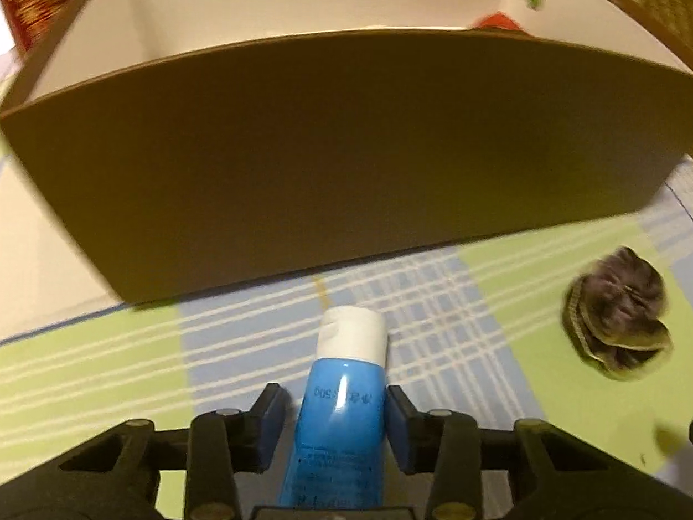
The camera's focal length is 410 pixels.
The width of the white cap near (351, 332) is 2.6 centimetres.
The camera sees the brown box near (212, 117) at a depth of 10.6 centimetres.
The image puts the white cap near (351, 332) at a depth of 15.3 centimetres.
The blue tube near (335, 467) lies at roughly 12.7 centimetres from the camera.
